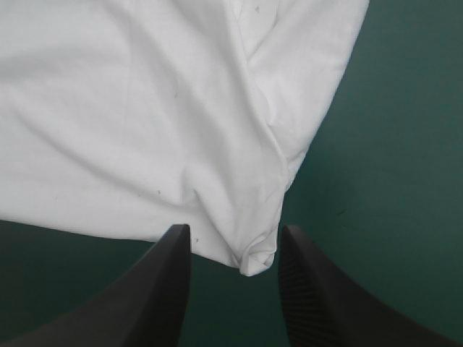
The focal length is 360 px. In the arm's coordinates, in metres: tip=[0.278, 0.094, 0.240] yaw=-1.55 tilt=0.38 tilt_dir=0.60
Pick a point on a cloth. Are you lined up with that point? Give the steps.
Cloth: pixel (153, 115)
Spot straight below the gripper: (274, 191)
Offset right in the image ≈ -0.099 m
Offset up in the image ≈ 0.057 m
Image right, in the arm's axes = (cos(yaw), sin(yaw)) = (cos(-1.55), sin(-1.55)) = (0.021, -1.000)
Image up, in the arm's axes = (-sin(yaw), cos(yaw)) = (1.000, 0.021)
Move = offset right × image right + offset up × image up = -0.099 × (0.021, -1.000) + 0.057 × (1.000, 0.021) = (0.055, 0.100) m
Target = tip + move = (0.278, 0.094) + (0.055, 0.100) = (0.333, 0.194) m
Distance to move = √(0.055² + 0.100²) = 0.114 m
Lined up (within 0.02 m)? 0.114 ≥ 0.02, so no
